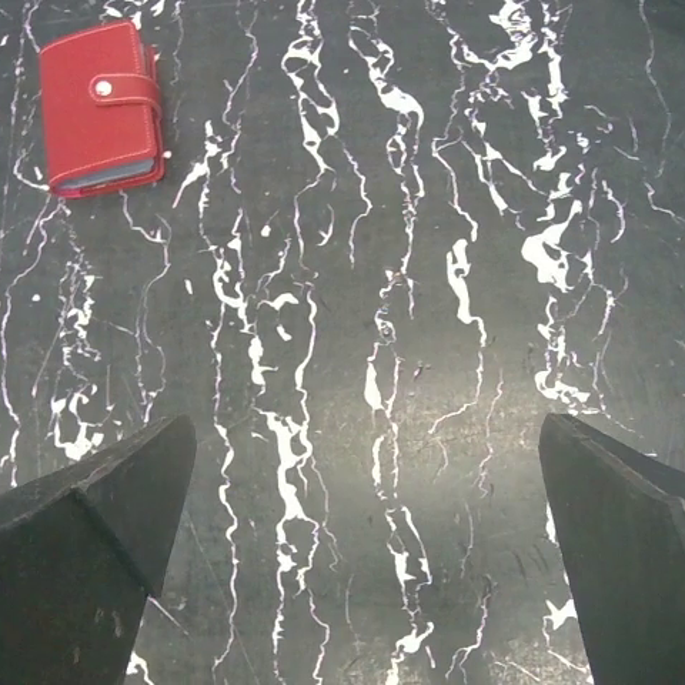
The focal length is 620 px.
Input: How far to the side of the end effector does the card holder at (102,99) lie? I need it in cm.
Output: 16.2 cm left, approximately.
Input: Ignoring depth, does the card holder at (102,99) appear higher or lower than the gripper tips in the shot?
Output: In the shot, the card holder at (102,99) appears higher than the gripper tips.
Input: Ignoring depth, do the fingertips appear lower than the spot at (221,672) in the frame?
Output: No.
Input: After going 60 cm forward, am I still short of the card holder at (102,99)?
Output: No
